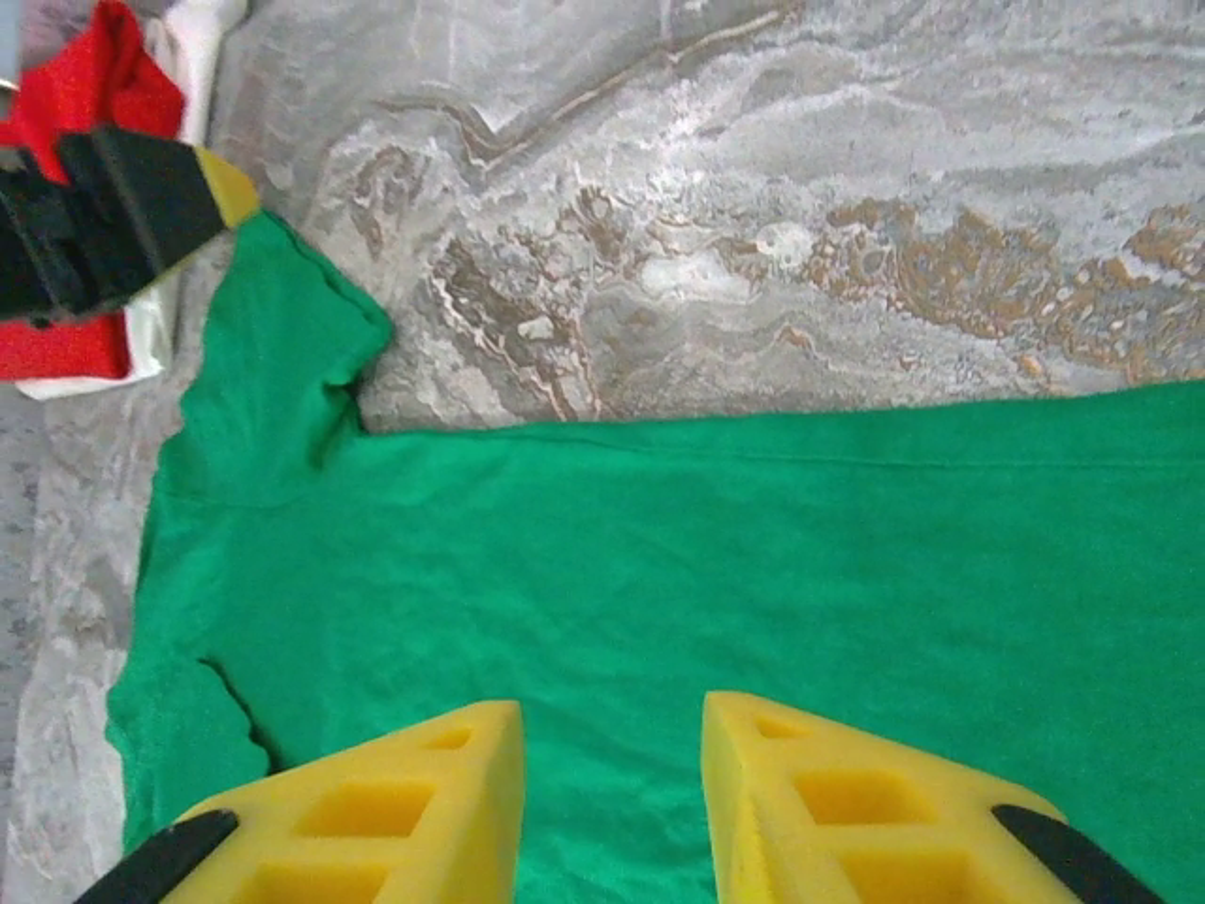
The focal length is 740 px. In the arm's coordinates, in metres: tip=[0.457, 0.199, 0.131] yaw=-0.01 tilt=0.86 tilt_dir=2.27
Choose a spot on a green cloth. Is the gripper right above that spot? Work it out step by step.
Green cloth: at (964, 582)
Going straight down, the gripper lands at: (883, 653)
Error right in the picture ≈ 0.020 m
Error up in the picture ≈ 0.016 m
Picture right, in the arm's axes = (cos(yaw), sin(yaw)) = (cos(-0.01), sin(-0.01)) = (1.000, -0.010)
Picture up, in the arm's axes = (-sin(yaw), cos(yaw)) = (0.010, 1.000)
Move = error right * picture right + error up * picture up = 0.020 * (1.000, -0.010) + 0.016 * (0.010, 1.000) = (0.020, 0.016) m
New position = tip + move = (0.457, 0.199) + (0.020, 0.016) = (0.477, 0.215) m
Distance to move = sqrt(0.020^2 + 0.016^2) = 0.026 m
Lined up (within 0.02 m)? 0.026 >= 0.02, so no
